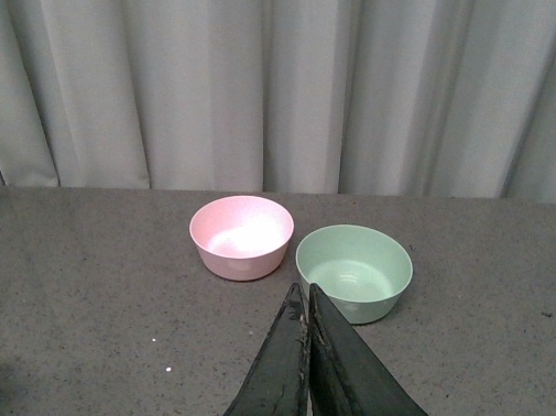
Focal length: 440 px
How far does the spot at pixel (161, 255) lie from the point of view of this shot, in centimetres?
53.0

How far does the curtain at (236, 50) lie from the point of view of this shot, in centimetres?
53.2

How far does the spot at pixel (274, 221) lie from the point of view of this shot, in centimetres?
54.7

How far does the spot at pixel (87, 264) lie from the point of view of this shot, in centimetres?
51.4

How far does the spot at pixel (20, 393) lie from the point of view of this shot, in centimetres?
37.2

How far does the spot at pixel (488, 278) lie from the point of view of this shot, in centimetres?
51.1

